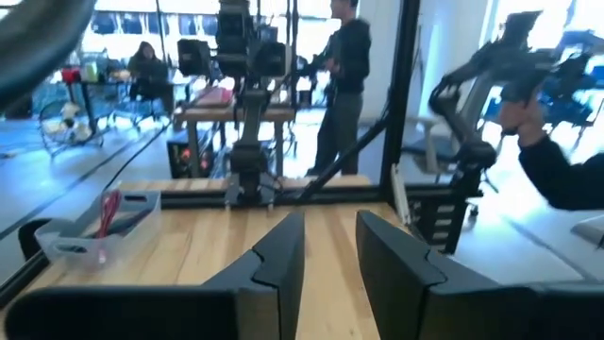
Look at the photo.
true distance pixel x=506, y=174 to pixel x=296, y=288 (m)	3.800
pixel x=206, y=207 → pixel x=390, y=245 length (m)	0.752
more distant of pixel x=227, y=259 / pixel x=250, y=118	pixel x=250, y=118
